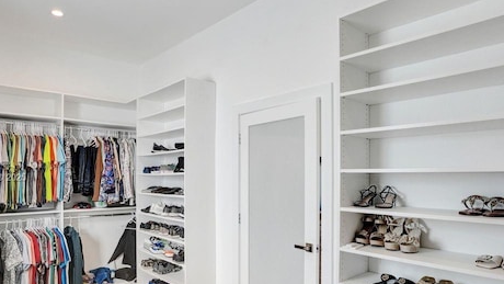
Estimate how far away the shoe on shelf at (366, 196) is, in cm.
200.6
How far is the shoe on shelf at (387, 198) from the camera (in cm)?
200.6
